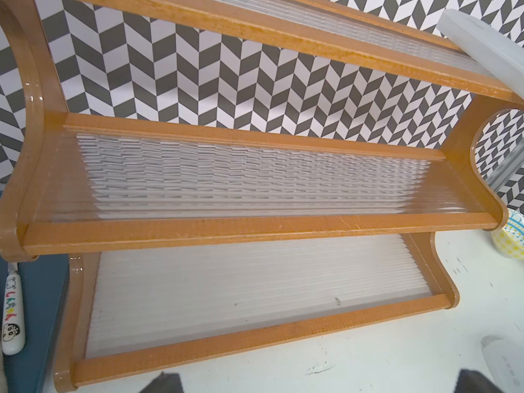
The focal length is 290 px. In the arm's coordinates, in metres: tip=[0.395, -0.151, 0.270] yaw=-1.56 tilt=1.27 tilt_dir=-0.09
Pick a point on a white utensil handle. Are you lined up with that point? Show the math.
White utensil handle: pixel (13, 319)
Going straight down, the gripper lands: below the image
Gap right in the image ≈ -0.223 m
Gap up in the image ≈ 0.100 m
Image right, in the arm's axes = (cos(yaw), sin(yaw)) = (cos(-1.56), sin(-1.56)) = (0.011, -1.000)
Image up, in the arm's axes = (-sin(yaw), cos(yaw)) = (1.000, 0.011)
Move = gap right * image right + gap up * image up = -0.223 * (0.011, -1.000) + 0.100 * (1.000, 0.011) = (0.098, 0.224) m
New position = tip + move = (0.395, -0.151) + (0.098, 0.224) = (0.493, 0.073) m
Length of the move = sqrt(0.098^2 + 0.224^2) = 0.244 m
Lined up (within 0.02 m)? 0.244 >= 0.02, so no
